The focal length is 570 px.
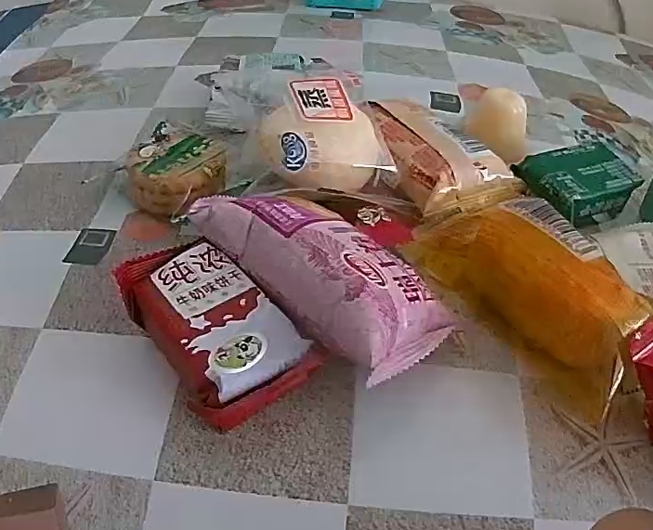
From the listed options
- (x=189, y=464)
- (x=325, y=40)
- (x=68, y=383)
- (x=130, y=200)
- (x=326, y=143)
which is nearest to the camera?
(x=189, y=464)

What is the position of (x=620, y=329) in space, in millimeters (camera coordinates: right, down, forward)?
(105, 18, 184)

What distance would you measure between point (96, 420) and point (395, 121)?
20.7 centimetres

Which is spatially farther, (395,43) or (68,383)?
(395,43)

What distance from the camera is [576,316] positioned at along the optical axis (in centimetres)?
19.4

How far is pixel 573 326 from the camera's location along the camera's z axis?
196 mm

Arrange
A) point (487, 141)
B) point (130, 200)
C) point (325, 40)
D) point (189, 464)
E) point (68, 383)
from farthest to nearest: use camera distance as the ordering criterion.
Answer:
point (325, 40) → point (487, 141) → point (130, 200) → point (68, 383) → point (189, 464)

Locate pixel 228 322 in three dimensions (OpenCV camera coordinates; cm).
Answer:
(-3.4, 2.0, 19.5)

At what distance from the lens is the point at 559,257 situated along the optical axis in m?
0.205

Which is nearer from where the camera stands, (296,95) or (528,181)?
(296,95)

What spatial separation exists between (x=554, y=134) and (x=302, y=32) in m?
0.216

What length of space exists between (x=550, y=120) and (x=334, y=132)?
0.193 meters

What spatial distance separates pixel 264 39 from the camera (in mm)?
434

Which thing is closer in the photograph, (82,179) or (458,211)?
(458,211)

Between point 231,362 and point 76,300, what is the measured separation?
95 millimetres

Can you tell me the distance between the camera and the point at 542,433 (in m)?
0.199

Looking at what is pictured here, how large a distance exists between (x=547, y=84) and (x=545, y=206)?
23.7 cm

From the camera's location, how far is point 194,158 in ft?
0.895

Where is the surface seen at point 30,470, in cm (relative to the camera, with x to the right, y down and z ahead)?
(-10.6, 7.1, 17.5)

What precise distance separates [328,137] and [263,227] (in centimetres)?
6.6

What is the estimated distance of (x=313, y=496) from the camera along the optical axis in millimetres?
177

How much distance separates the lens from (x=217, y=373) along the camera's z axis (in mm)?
179

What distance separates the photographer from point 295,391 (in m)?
0.206
